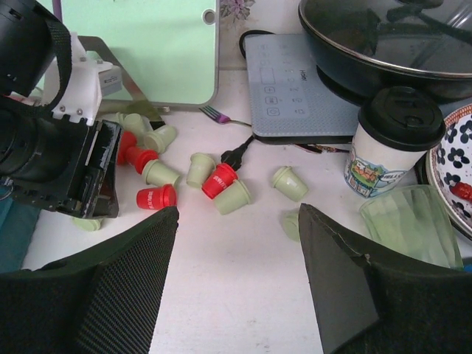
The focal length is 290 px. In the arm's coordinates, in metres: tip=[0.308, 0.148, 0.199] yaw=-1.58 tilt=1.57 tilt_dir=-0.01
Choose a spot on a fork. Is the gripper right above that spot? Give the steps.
Fork: at (210, 112)
Going straight down, the gripper lands at: (238, 315)
Error right in the image ≈ -0.047 m
Error up in the image ≈ 0.305 m
Image right, in the arm's axes = (cos(yaw), sin(yaw)) = (cos(-1.58), sin(-1.58)) = (-0.009, -1.000)
Image up, in the arm's axes = (-sin(yaw), cos(yaw)) = (1.000, -0.009)
Move = error right × image right + error up × image up = -0.047 × (-0.009, -1.000) + 0.305 × (1.000, -0.009) = (0.305, 0.044) m
Goal = tip + move = (0.308, 0.148) + (0.305, 0.044) = (0.613, 0.192) m
Distance to move = √(0.305² + 0.044²) = 0.308 m
Lined up (within 0.02 m)? 0.308 ≥ 0.02, so no
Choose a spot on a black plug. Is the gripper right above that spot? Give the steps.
Black plug: at (231, 158)
Going straight down, the gripper lands at: (238, 315)
Error right in the image ≈ -0.009 m
Error up in the image ≈ 0.192 m
Image right, in the arm's axes = (cos(yaw), sin(yaw)) = (cos(-1.58), sin(-1.58)) = (-0.009, -1.000)
Image up, in the arm's axes = (-sin(yaw), cos(yaw)) = (1.000, -0.009)
Move = error right × image right + error up × image up = -0.009 × (-0.009, -1.000) + 0.192 × (1.000, -0.009) = (0.192, 0.007) m
Goal = tip + move = (0.308, 0.148) + (0.192, 0.007) = (0.500, 0.155) m
Distance to move = √(0.192² + 0.007²) = 0.192 m
Lined up (within 0.02 m)? 0.192 ≥ 0.02, so no
